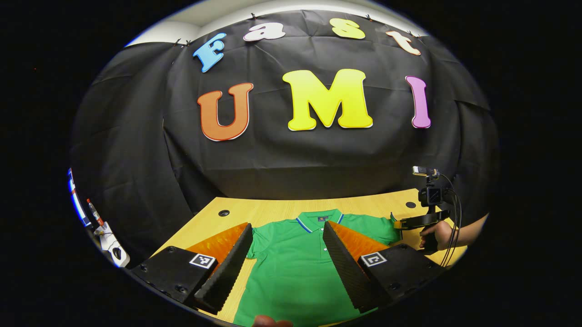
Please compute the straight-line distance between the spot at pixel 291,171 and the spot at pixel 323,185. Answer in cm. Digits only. 15.1
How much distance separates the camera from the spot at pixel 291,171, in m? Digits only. 0.595
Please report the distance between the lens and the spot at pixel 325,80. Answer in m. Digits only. 0.469
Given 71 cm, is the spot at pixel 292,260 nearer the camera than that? yes
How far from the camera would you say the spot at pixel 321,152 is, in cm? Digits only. 55.1
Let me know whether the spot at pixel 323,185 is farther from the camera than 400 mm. yes
